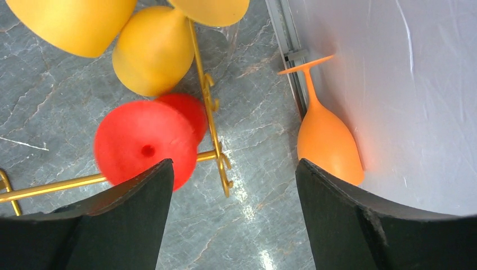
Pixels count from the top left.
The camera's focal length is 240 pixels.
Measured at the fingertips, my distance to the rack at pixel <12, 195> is 359 millimeters.
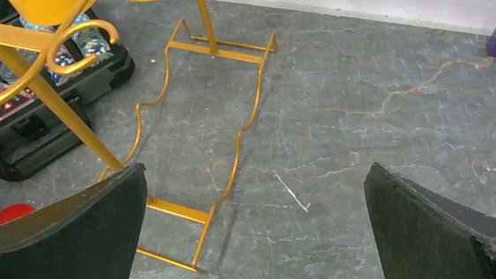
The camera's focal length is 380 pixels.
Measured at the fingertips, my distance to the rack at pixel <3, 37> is 147 millimeters.
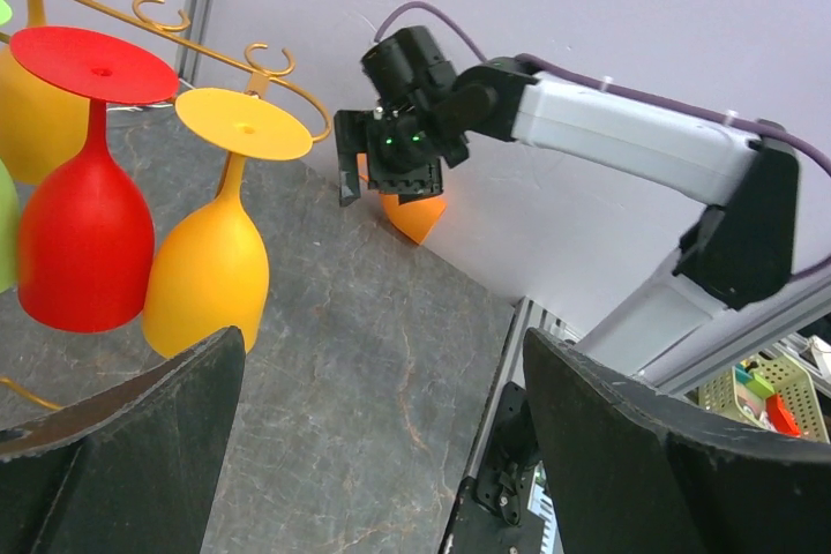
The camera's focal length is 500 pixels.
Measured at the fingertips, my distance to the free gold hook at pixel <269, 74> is 266 millimeters.
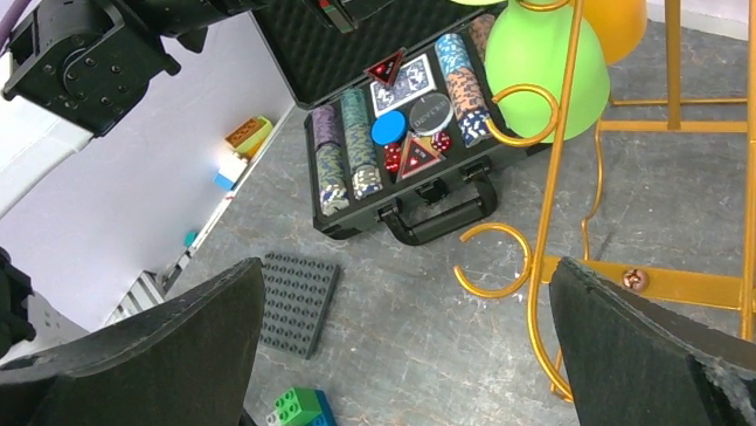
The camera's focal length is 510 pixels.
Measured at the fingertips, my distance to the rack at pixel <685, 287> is 112 millimeters.
